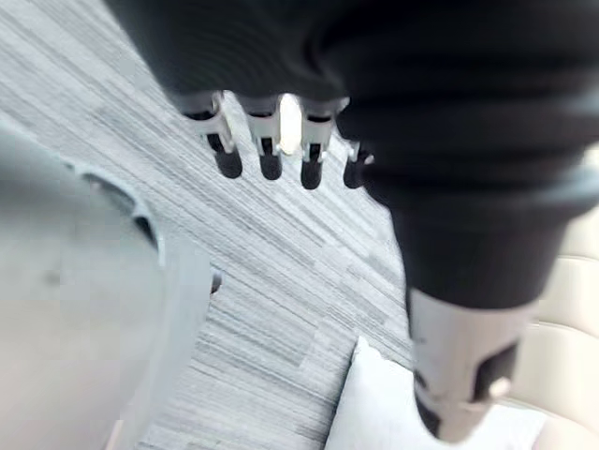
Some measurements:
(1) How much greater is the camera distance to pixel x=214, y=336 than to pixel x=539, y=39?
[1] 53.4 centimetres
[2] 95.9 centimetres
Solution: 1
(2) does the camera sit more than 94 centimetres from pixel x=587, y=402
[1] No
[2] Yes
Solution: 1
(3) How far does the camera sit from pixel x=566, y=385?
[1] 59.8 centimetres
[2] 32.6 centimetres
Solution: 1
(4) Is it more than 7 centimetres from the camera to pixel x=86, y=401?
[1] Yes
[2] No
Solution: 1
